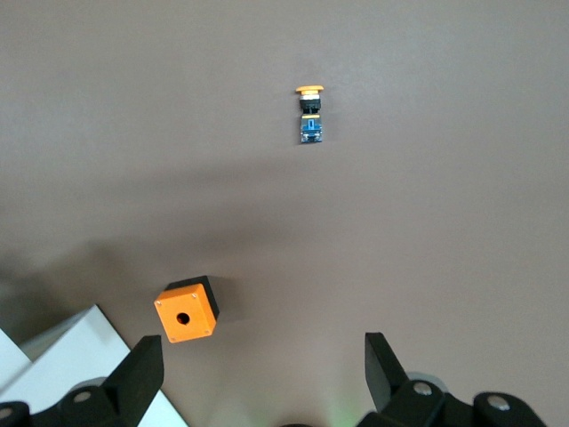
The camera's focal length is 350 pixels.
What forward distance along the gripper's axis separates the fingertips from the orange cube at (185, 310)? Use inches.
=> The orange cube at (185, 310) is 14.2 inches ahead.
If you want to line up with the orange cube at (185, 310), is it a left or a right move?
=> Left for the orange cube at (185, 310).
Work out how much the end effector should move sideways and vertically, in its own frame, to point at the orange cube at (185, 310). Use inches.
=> Move 5.7 inches to the left and 5.2 inches down.
